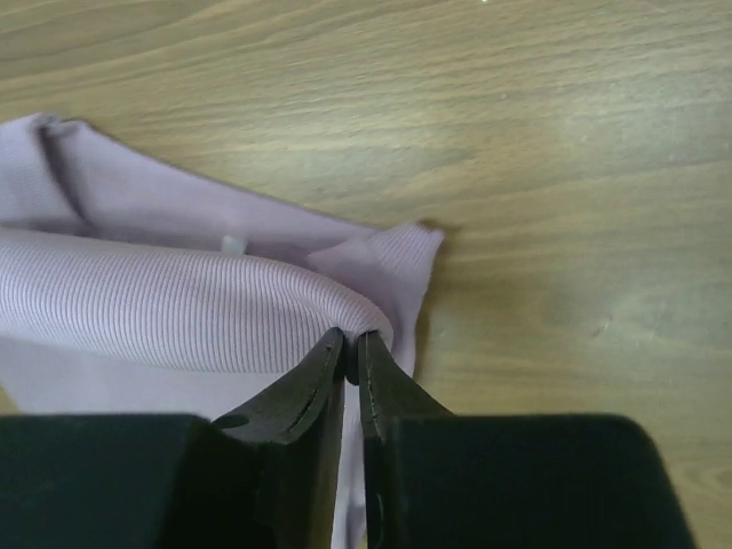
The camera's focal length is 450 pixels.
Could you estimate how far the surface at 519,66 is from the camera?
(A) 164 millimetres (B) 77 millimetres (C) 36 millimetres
A
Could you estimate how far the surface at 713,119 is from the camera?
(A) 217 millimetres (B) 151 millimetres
B
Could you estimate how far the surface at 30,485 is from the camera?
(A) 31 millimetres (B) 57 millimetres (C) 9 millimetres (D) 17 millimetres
A
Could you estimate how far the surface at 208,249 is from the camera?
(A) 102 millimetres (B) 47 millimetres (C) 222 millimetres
C
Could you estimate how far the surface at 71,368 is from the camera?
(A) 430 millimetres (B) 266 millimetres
B
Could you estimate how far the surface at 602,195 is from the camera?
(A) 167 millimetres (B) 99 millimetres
A
